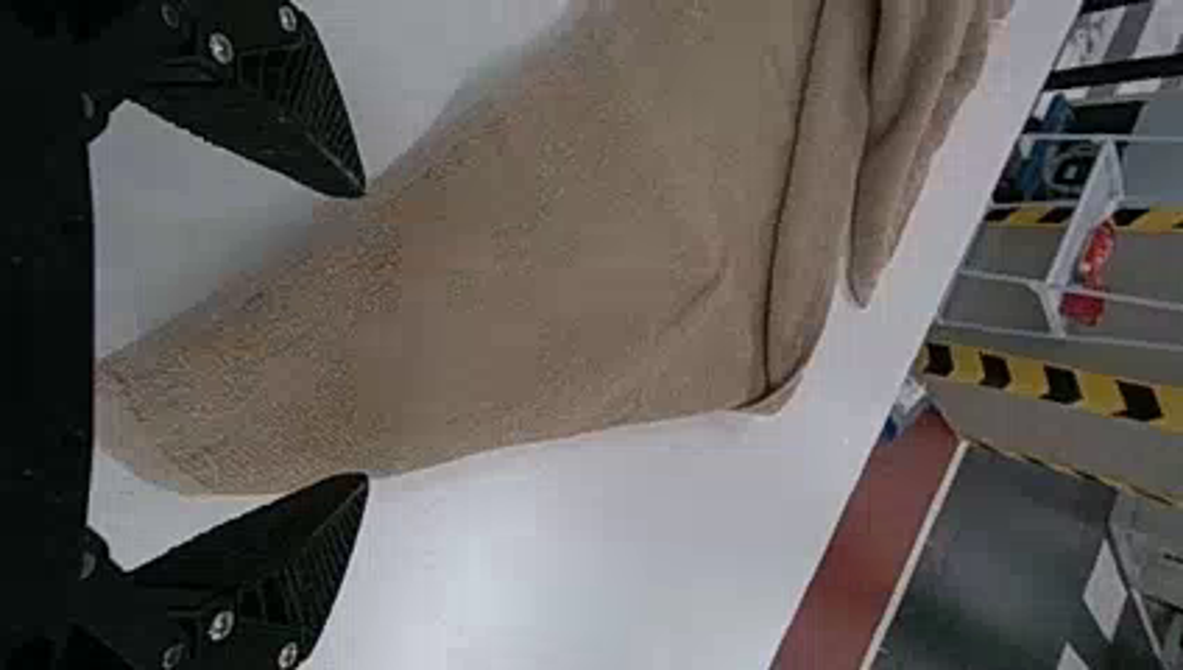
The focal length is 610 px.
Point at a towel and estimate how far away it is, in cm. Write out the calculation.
Pixel: (567, 283)
Edge pixels: (521, 57), (582, 432)
Size in pixels = sqrt((582 - 521)^2 + (432 - 57)^2) = 380 px
Real size ≈ 18.8 cm
Depth = focal length * real size / size in pixels = 610 * 18.8 / 380 = 30.2 cm
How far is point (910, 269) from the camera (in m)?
0.552
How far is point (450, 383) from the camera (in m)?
0.278
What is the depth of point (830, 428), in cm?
51.2
